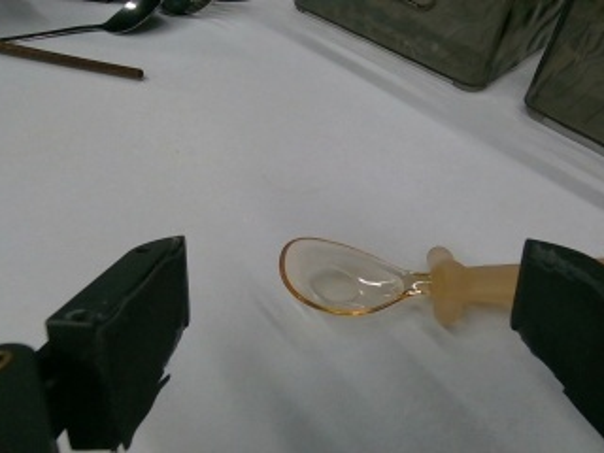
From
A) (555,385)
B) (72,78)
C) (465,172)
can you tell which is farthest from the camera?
(72,78)

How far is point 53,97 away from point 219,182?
0.412 feet

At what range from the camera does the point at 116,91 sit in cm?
22.9

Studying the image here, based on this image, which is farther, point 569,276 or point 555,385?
point 555,385

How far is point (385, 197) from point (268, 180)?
5.0cm

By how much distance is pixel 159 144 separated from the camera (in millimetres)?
197

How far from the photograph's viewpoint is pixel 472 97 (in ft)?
0.676

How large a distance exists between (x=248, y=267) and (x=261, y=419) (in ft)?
0.173

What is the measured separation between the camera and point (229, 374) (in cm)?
12.6

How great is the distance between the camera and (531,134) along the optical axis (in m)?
0.187

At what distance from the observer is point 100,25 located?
0.277 metres

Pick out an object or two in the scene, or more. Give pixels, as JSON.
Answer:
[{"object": "small clear spoon", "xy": [353, 280]}]

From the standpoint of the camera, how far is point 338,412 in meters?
0.117

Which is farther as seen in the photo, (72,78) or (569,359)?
(72,78)

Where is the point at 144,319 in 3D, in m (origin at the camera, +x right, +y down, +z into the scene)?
(-0.027, 0.016, 0.070)

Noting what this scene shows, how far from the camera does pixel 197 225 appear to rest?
16.4 centimetres

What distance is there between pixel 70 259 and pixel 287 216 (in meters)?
0.084

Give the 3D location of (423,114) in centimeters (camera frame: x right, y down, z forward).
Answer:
(6.0, -5.5, 20.0)
